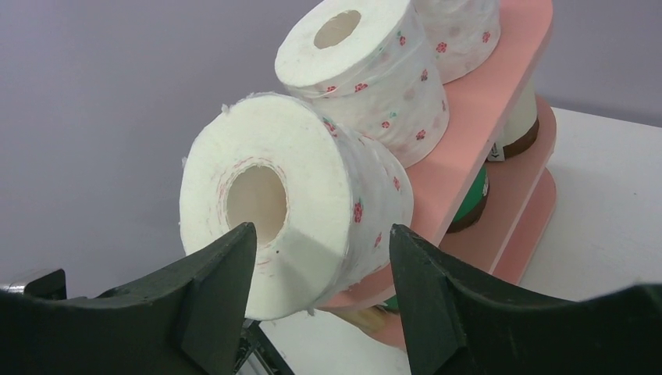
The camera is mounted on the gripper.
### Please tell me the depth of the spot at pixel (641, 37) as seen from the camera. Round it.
46 cm

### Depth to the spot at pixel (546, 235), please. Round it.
54 cm

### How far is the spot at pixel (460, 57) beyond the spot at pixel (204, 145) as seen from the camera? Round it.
11 cm

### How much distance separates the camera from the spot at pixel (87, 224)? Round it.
48 cm

